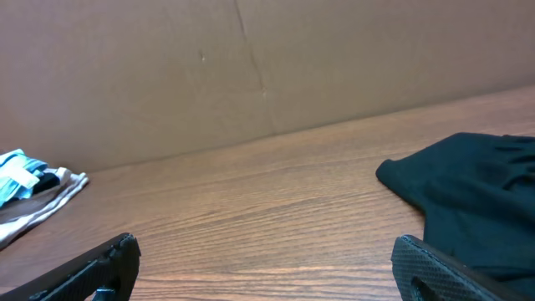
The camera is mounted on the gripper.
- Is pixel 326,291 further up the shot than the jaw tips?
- No.
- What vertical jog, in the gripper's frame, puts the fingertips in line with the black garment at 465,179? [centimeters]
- The TCP, moving up or down in the gripper's own frame to center on the black garment at 465,179, needs to go 9.0 cm down.
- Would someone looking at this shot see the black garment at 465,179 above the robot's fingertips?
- Yes.
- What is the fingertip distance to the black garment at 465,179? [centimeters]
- The Euclidean distance from the gripper fingertips to the black garment at 465,179 is 31.8 cm.
